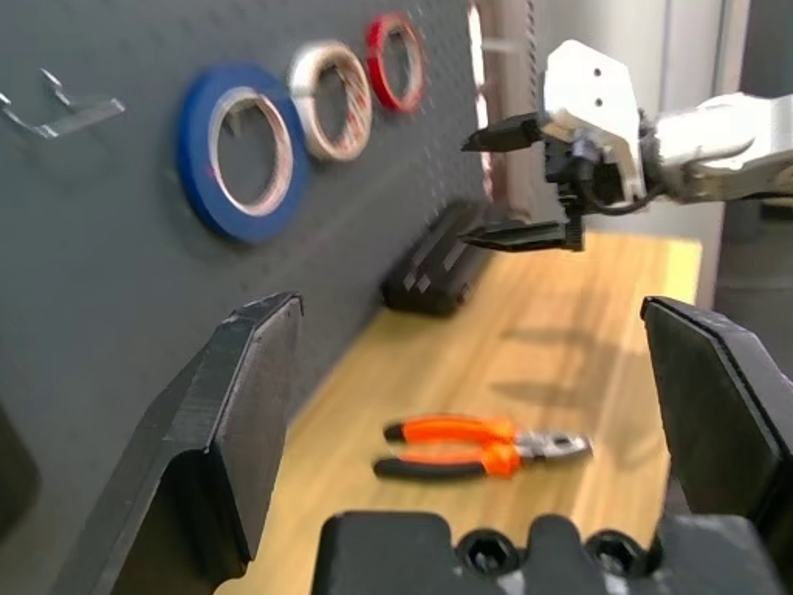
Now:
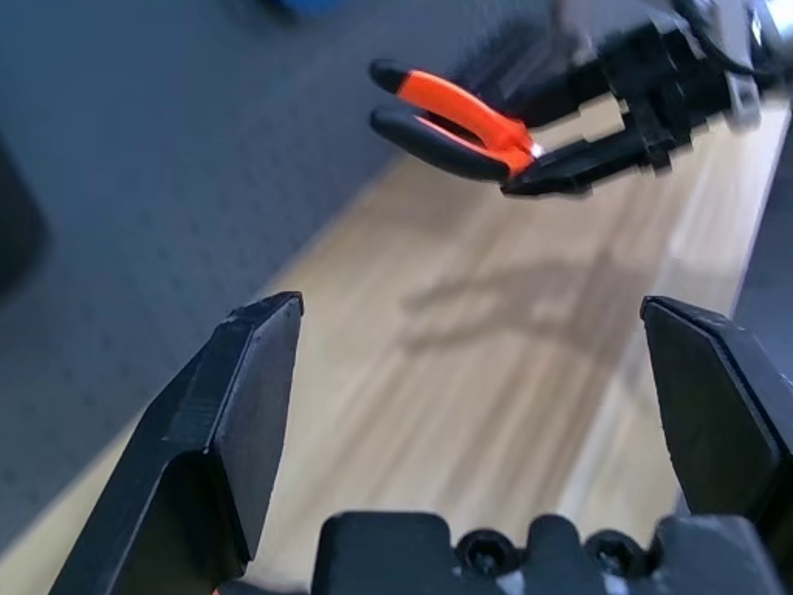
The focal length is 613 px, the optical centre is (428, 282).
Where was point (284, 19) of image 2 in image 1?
[237, 248]
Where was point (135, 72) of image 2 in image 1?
[111, 315]
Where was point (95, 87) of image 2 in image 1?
[77, 335]
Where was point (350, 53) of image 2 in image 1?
[301, 260]
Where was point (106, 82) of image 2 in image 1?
[86, 329]
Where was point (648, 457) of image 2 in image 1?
hidden
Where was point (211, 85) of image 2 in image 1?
[178, 313]
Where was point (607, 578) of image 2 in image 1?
on the gripper
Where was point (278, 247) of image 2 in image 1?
hidden
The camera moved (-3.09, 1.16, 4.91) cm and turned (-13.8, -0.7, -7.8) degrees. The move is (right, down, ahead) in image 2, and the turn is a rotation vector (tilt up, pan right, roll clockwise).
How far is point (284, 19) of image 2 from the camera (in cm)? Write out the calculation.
Same point in image 1: (237, 248)
Lens distortion: small
Corrected for the turn = (237, 248) rotated by (13.8, 0.7, 7.8) degrees = (253, 69)
Shift in y = 69 - 19 = 50 px
Pixels from centre = 69 - 282 = -213 px
Depth = (focal length * move down - pixels from centre * move ahead) / shift = (613 * 1.16 - (-213) * 4.91) / 50 = (711.08 - (-1045.83)) / 50 = 1756.91 / 50 = 35.1 cm
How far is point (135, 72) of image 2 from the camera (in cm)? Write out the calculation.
Same point in image 1: (111, 315)
Lens distortion: small
Corrected for the turn = (111, 315) rotated by (13.8, 0.7, 7.8) degrees = (121, 123)
Shift in y = 123 - 72 = 51 px
Pixels from centre = 123 - 282 = -159 px
Depth = (focal length * move down - pixels from centre * move ahead) / shift = (613 * 1.16 - (-159) * 4.91) / 51 = (711.08 - (-780.69)) / 51 = 1491.77 / 51 = 29.3 cm
